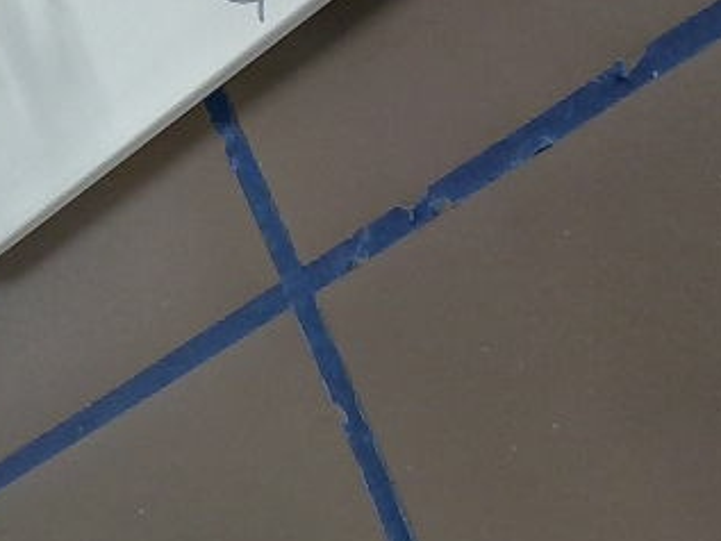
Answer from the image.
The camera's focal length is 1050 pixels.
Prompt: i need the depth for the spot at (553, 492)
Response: 308 millimeters

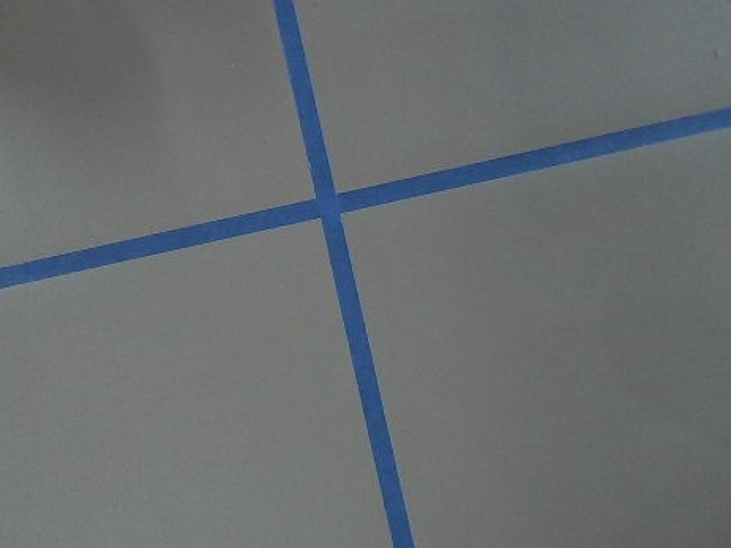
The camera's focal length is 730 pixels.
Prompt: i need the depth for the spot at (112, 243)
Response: 361 millimeters

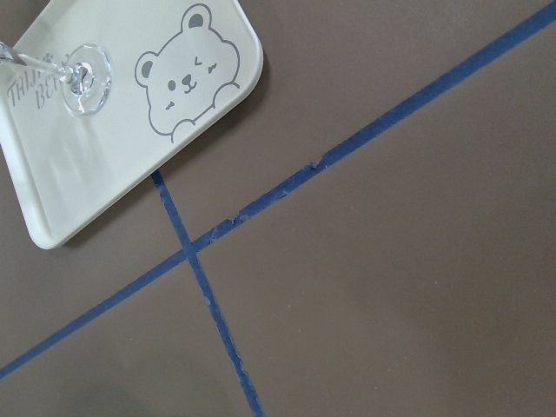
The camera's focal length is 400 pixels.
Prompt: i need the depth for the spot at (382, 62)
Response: 268 millimeters

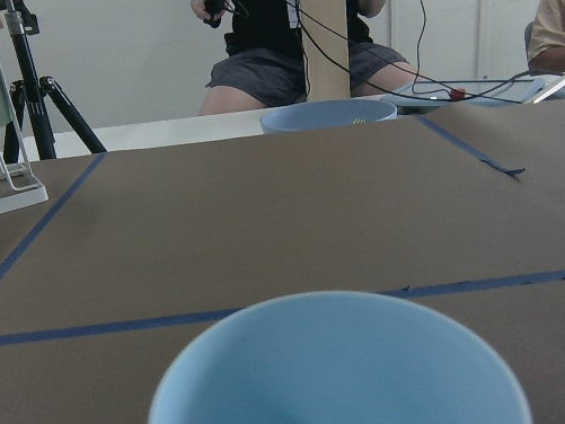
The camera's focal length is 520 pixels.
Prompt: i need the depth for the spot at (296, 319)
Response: 140 millimeters

